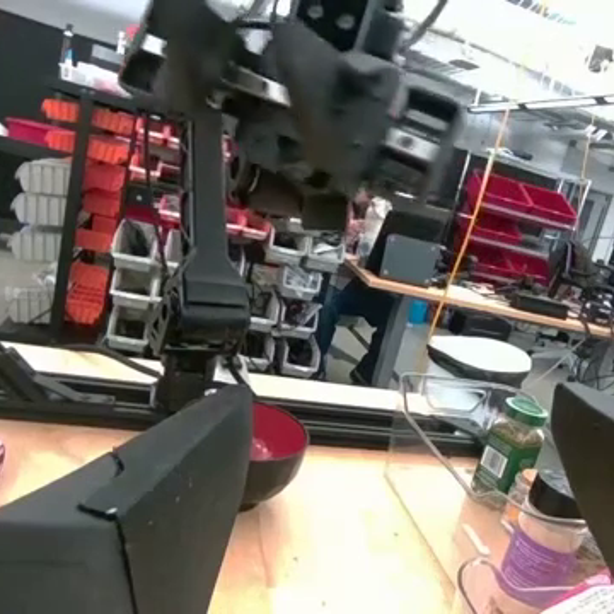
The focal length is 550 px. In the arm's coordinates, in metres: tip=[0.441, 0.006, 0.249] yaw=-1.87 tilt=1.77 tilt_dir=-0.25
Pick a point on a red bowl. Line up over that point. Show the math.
Red bowl: at (282, 440)
Where the gripper would land: below the image
Error right in the image ≈ -0.036 m
Error up in the image ≈ 0.374 m
Image right, in the arm's axes = (cos(yaw), sin(yaw)) = (cos(-1.87), sin(-1.87)) = (-0.295, -0.956)
Image up, in the arm's axes = (-sin(yaw), cos(yaw)) = (0.956, -0.295)
Move = error right * image right + error up * image up = -0.036 * (-0.295, -0.956) + 0.374 * (0.956, -0.295) = (0.368, -0.076) m
New position = tip + move = (0.441, 0.006) + (0.368, -0.076) = (0.809, -0.070) m
Length of the move = sqrt(0.368^2 + (-0.076)^2) = 0.376 m
Lined up before the move (within 0.02 m)? 0.376 >= 0.02, so no
